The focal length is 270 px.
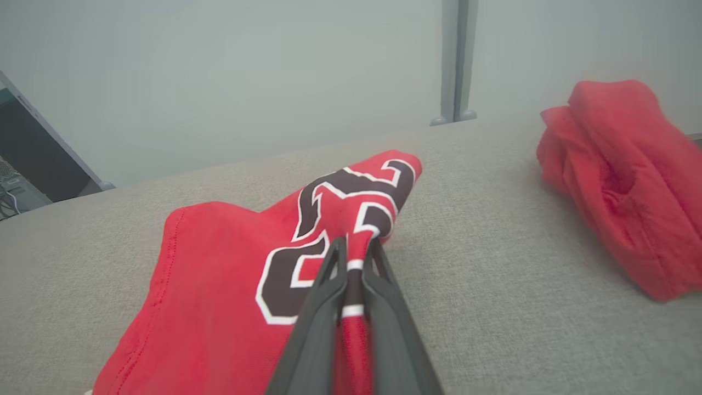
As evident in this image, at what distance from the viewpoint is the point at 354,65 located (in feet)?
1.86

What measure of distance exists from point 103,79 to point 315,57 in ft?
1.55

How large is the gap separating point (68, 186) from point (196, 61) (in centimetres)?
133.1

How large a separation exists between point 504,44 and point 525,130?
0.36 metres

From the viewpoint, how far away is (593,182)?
0.17m

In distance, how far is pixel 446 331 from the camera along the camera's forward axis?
163mm

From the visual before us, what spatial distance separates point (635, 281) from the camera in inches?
6.16

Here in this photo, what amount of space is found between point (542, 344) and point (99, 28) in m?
0.84

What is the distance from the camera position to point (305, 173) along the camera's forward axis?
1.060 feet

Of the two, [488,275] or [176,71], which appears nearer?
[488,275]

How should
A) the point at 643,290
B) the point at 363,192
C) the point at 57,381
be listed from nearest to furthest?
the point at 363,192, the point at 643,290, the point at 57,381

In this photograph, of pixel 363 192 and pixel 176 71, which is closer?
pixel 363 192

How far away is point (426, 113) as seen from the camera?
64.0cm

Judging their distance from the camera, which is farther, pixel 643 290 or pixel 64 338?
pixel 64 338

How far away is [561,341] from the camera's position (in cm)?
14.9

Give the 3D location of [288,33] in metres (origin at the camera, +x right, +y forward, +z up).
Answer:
(-0.120, 0.526, 0.366)

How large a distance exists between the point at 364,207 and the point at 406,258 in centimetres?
11.6

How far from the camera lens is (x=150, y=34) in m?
0.52

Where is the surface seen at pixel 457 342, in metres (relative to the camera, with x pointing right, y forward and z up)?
(0.063, 0.158, -0.072)

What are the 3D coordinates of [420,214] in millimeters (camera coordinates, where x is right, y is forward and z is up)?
(61, 235, 5)

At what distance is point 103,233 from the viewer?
1.018ft

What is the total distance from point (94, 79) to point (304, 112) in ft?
1.52

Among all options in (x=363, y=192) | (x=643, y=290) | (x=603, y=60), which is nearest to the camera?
(x=363, y=192)
